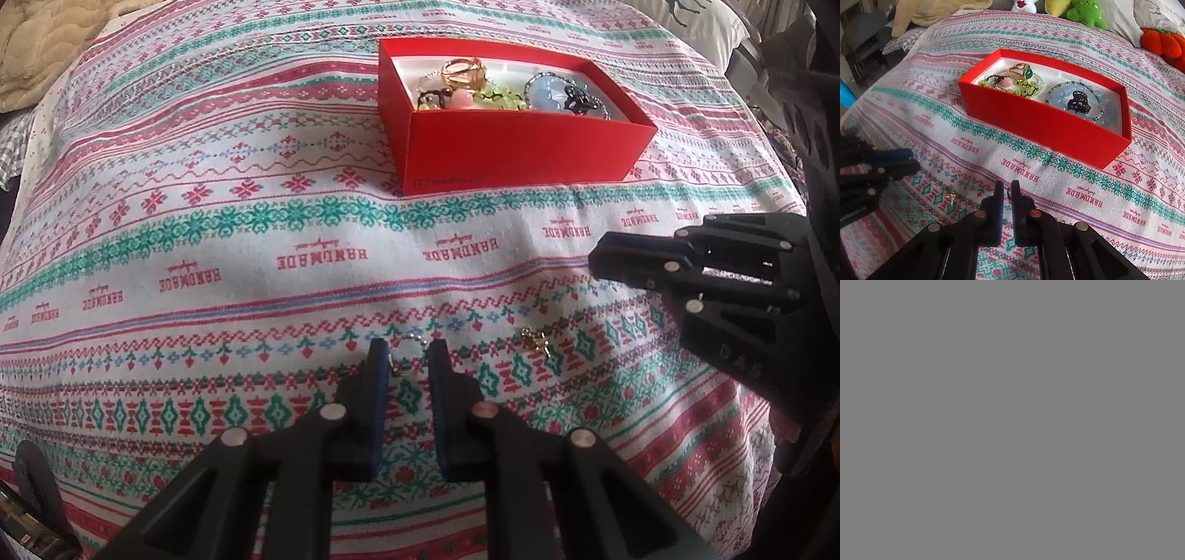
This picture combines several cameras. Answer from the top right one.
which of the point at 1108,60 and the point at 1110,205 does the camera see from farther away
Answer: point at 1108,60
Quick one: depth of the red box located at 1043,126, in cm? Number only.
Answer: 13.4
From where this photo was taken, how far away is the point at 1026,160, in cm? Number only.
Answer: 14.7
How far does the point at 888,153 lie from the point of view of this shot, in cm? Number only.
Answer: 11.4
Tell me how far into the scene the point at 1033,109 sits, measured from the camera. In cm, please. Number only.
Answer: 12.3
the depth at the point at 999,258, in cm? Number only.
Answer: 9.6
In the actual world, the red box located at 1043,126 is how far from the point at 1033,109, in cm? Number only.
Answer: 2.1
